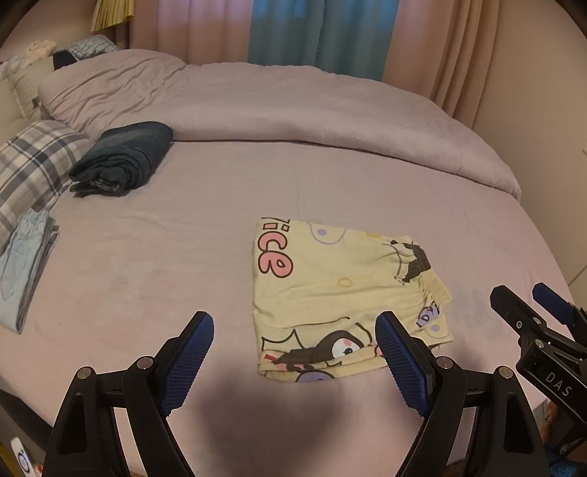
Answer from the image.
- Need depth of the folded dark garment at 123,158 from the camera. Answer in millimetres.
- Approx. 356 mm.
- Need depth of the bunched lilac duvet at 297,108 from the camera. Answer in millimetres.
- Approx. 553 mm.
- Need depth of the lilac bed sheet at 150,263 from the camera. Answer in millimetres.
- Approx. 289 mm.
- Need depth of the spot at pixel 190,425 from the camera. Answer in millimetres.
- Approx. 162 mm.
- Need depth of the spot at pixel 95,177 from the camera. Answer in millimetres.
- Approx. 347 mm.
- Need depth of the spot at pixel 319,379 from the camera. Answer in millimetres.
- Approx. 211 mm.
